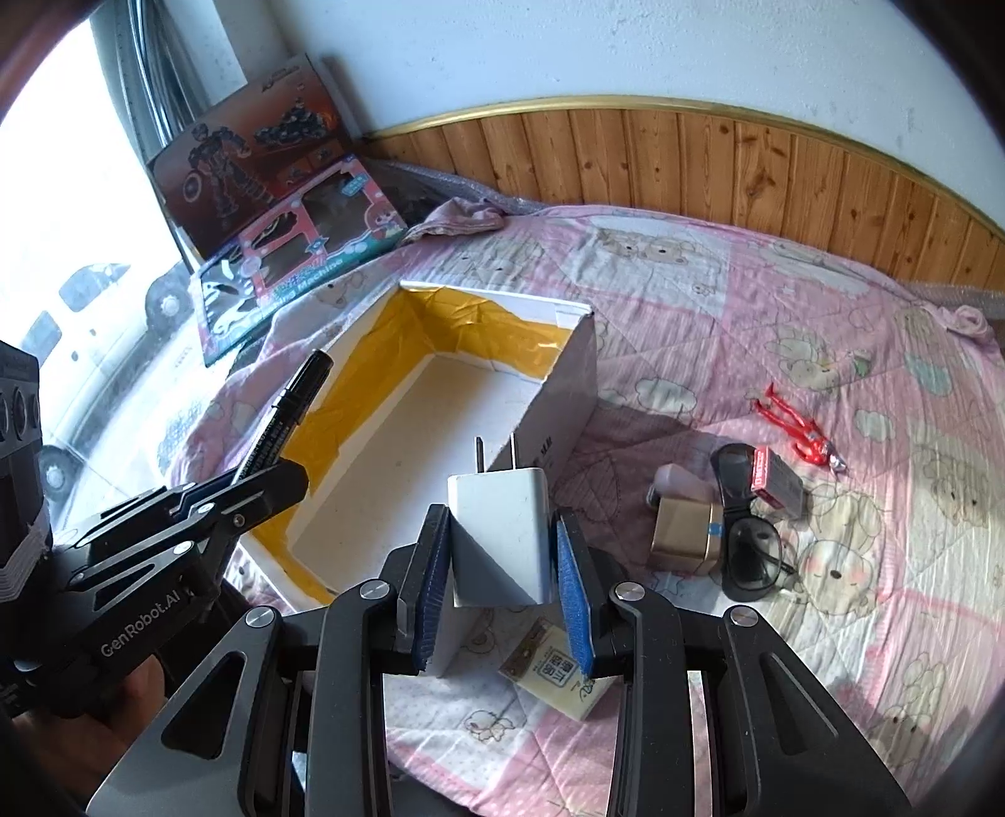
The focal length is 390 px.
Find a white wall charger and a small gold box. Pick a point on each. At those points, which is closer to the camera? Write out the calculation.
White wall charger: pixel (500, 535), depth: about 11.0 cm
Small gold box: pixel (682, 531), depth: about 25.0 cm
Comparison: 11.0 < 25.0
Answer: white wall charger
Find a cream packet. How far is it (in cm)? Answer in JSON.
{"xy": [563, 670], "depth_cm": 22.7}
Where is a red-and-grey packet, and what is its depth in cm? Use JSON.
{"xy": [779, 481], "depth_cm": 25.2}
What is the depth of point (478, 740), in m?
0.22
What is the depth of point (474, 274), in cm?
59.6
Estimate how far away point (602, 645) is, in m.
0.07
